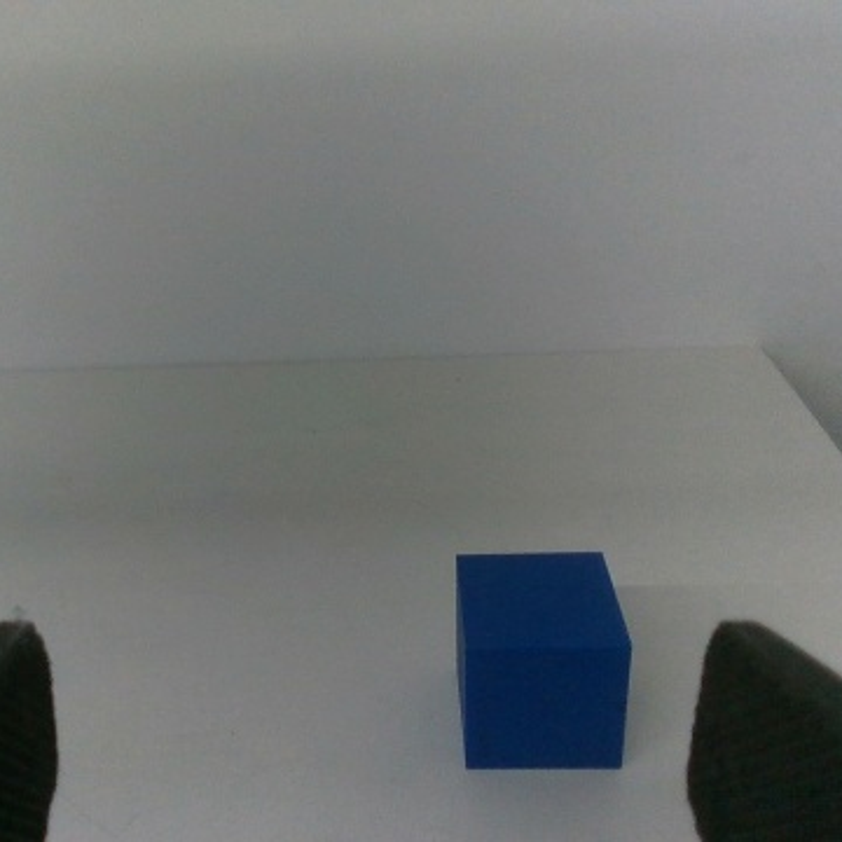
- the blue cube measured width (centimeters): 5.1
- estimated depth of the blue cube (centimeters): 31.9
